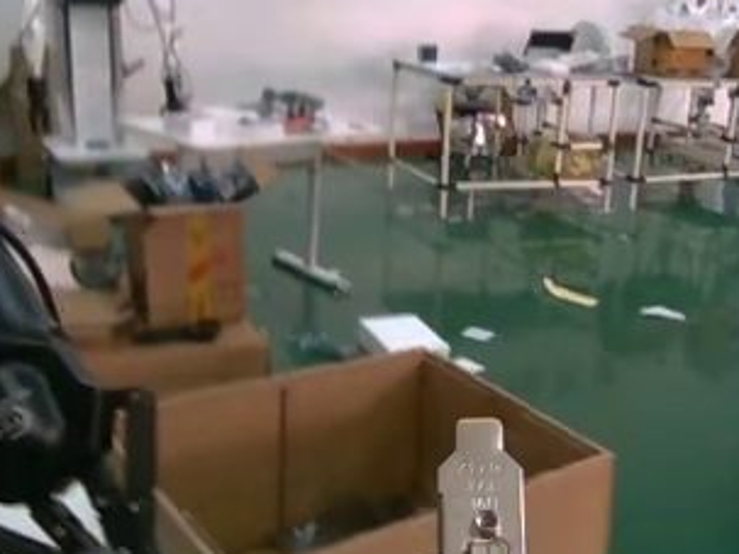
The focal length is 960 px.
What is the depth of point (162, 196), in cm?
217.8
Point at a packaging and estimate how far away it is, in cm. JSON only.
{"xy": [664, 52], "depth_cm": 495.4}
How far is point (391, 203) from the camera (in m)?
4.986
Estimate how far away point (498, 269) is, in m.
4.060
